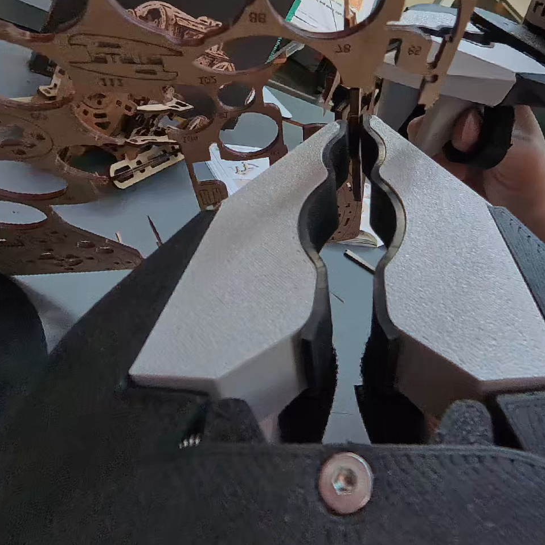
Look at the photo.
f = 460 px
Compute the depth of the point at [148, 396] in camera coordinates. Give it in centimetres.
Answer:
7.3 cm
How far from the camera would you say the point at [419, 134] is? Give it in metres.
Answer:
0.182 m
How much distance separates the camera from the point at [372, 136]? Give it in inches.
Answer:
4.4 in
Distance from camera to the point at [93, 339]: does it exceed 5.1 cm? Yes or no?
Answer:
yes
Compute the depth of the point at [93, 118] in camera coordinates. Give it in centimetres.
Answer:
30.8 cm
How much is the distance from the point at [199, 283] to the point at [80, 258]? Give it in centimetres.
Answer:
14.7 cm
